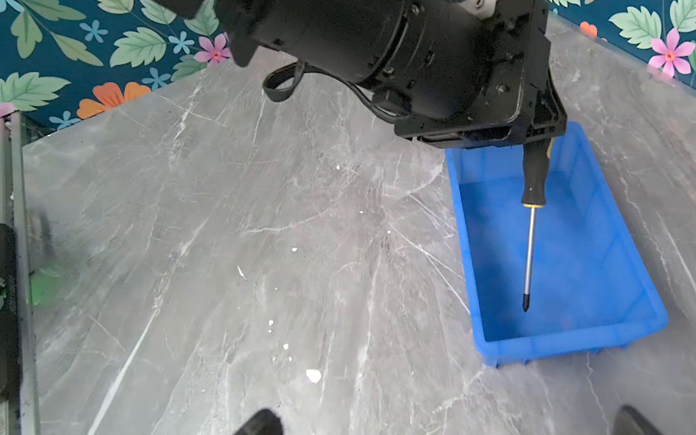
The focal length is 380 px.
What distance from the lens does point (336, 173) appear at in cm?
45.1

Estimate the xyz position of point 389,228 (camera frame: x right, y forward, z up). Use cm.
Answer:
(4.6, 38.9, -1.1)

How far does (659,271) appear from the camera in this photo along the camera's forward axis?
0.286 meters

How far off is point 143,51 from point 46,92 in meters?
0.130

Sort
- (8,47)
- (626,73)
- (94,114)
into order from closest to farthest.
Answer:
(626,73), (8,47), (94,114)

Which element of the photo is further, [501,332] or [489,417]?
[501,332]

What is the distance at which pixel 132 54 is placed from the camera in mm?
629

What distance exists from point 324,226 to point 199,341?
142mm

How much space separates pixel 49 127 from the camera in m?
0.658

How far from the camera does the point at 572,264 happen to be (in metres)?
0.308

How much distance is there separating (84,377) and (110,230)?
0.154 meters

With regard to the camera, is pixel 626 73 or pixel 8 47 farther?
pixel 8 47

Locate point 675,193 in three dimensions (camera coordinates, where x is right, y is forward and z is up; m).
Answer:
(0.326, 0.320, 0.022)

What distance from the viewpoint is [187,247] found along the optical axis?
0.443 meters

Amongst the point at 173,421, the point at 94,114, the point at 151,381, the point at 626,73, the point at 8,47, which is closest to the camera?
the point at 173,421

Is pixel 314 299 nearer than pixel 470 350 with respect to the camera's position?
No

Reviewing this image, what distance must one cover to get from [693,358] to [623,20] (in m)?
0.414

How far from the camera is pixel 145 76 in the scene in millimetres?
655

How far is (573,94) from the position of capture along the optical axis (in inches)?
16.82

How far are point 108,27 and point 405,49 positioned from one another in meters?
0.583

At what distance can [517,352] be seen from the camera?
23.8 centimetres

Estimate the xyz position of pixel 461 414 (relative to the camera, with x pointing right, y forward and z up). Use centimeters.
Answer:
(8.6, 27.8, -13.8)

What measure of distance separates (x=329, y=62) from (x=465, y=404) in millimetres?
247
